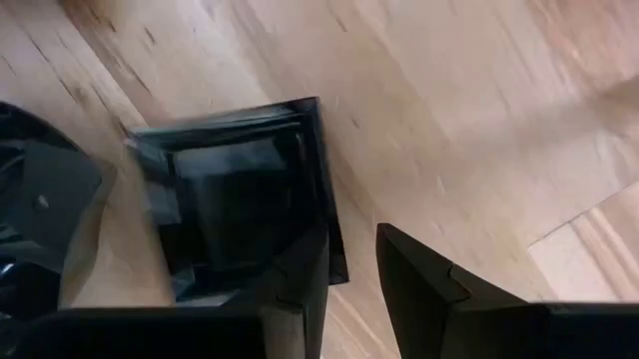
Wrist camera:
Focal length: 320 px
TCP correction for the square plate near x=240, y=189	42 mm left; 9 mm up
the square plate near x=240, y=189 approach depth from the gripper tips	18 mm
